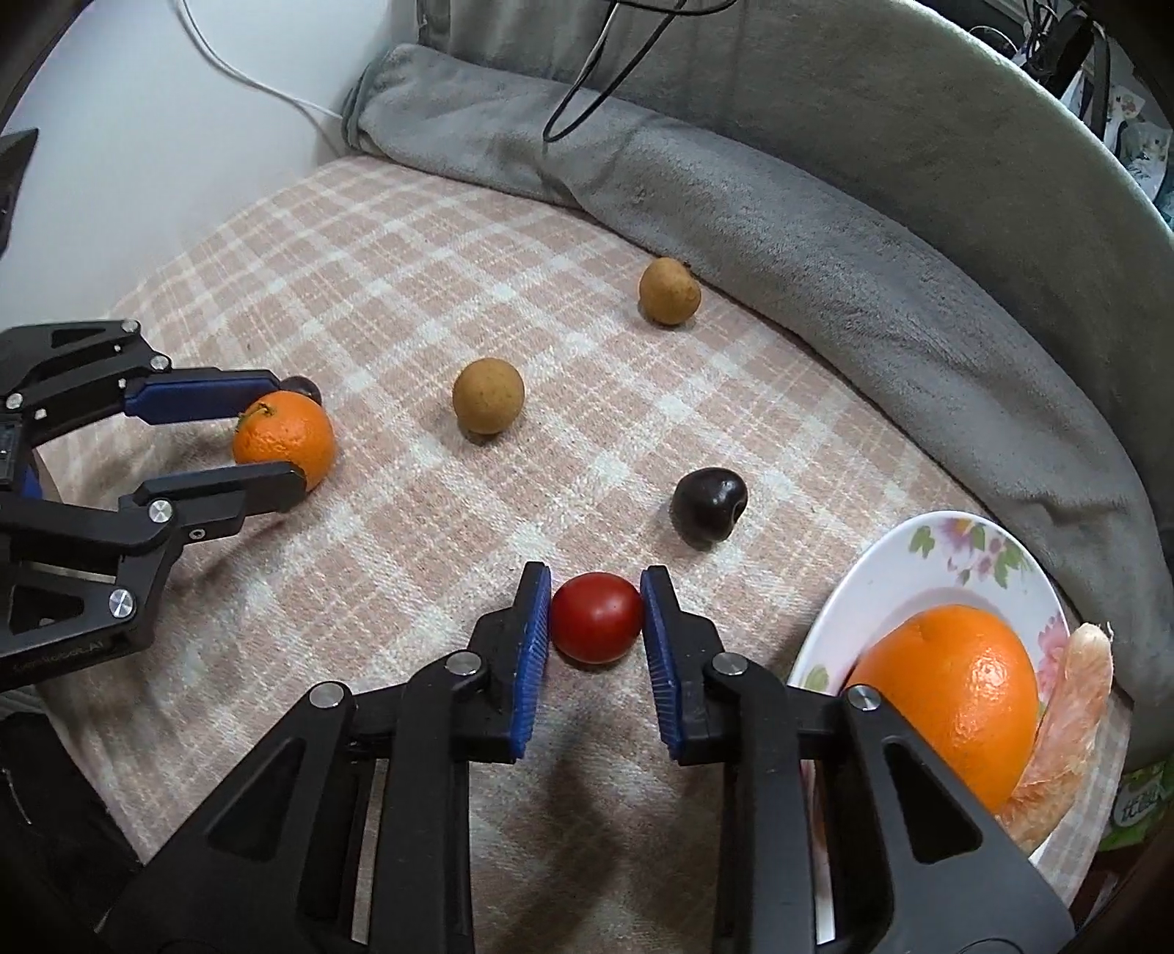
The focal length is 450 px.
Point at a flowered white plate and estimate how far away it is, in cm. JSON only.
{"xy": [946, 543], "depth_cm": 12.3}
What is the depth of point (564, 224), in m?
0.234
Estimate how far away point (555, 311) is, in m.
0.195
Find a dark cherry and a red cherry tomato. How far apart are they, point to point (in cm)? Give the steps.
Dark cherry: at (709, 505), depth ≈ 13.5 cm
Red cherry tomato: at (596, 616), depth ≈ 10.9 cm
Gap across the image ≈ 4.3 cm
Depth gap = 13.5 − 10.9 = 2.6 cm
Straight-line distance = √(gap across the image² + depth gap²) = √(4.3² + 2.6²) = 5.0 cm
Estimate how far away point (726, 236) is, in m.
0.194
